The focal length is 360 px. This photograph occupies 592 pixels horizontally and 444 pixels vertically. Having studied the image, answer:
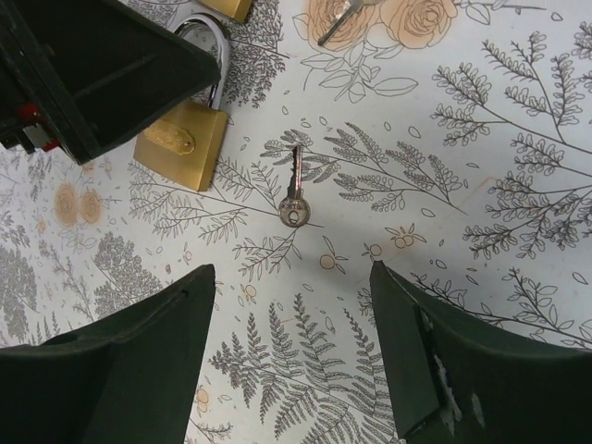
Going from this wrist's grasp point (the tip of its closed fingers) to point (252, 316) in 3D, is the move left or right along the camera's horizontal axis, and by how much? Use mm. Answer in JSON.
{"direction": "left", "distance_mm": 25}

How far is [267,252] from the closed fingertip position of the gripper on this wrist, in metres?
0.064

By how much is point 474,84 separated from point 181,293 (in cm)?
14.1

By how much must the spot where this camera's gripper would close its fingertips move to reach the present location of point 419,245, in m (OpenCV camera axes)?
(0.058, -0.010, 0.017)

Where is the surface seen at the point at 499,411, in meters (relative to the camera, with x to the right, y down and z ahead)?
(0.034, 0.031, 0.059)

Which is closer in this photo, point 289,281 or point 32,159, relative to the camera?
point 289,281

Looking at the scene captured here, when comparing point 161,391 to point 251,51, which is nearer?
point 161,391

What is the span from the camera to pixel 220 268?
0.760 feet

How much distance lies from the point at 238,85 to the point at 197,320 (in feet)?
0.481

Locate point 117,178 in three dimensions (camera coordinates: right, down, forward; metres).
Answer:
(-0.141, -0.038, 0.283)

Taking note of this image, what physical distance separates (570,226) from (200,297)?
0.461 feet

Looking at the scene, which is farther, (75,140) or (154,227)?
(154,227)

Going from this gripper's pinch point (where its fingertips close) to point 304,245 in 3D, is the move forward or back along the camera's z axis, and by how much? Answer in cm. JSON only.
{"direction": "forward", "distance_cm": 4.9}

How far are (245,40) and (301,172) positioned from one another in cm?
8.6

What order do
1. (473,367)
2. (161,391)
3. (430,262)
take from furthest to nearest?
(430,262) > (161,391) > (473,367)

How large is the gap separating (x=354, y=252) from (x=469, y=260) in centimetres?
5.3

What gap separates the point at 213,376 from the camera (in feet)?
0.794

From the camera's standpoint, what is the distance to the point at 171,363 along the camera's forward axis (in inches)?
3.91

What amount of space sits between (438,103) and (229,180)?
4.91 inches

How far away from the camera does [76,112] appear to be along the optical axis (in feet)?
0.440

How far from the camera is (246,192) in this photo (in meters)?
0.217

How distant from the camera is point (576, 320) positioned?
137 mm

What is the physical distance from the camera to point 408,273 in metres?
0.170

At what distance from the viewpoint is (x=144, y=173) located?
0.265 m

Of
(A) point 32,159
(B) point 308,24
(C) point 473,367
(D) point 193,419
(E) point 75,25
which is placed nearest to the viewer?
(C) point 473,367

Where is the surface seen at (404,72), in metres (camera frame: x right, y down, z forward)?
(0.049, -0.070, 0.165)

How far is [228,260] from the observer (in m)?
0.228
